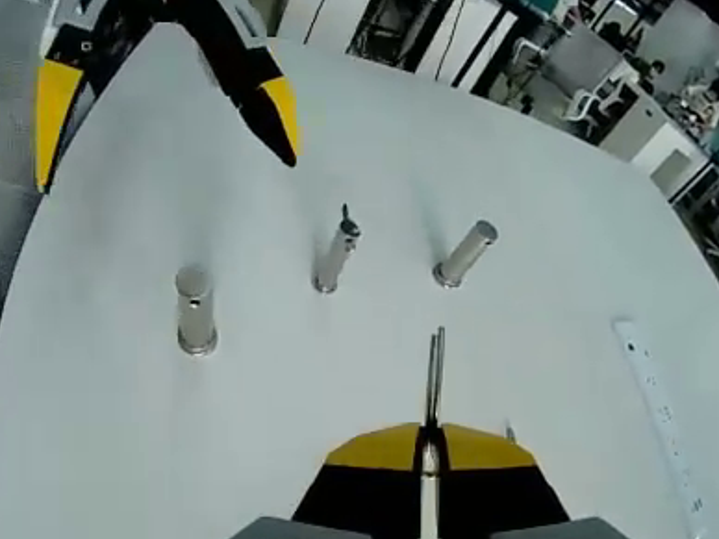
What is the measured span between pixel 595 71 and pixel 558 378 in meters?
2.70

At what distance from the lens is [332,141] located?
386mm

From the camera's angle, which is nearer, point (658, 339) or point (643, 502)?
point (643, 502)

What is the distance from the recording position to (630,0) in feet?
11.55

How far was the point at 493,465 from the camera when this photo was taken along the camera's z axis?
8.2 centimetres

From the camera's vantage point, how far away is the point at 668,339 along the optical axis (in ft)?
1.34

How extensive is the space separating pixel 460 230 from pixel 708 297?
64.3 cm

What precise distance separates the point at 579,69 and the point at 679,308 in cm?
240.0

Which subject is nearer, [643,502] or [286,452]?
[286,452]

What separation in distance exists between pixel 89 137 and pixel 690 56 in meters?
6.16

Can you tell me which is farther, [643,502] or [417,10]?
[417,10]

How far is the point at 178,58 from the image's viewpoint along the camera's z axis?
387mm

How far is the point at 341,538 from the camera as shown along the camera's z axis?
0.06 metres

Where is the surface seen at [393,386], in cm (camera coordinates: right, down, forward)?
(2.2, 7.8, 25.3)

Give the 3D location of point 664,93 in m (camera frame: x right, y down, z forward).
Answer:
(3.827, -2.258, 3.504)

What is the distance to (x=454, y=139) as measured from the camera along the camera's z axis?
0.48 m

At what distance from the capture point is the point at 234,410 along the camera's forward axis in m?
0.21
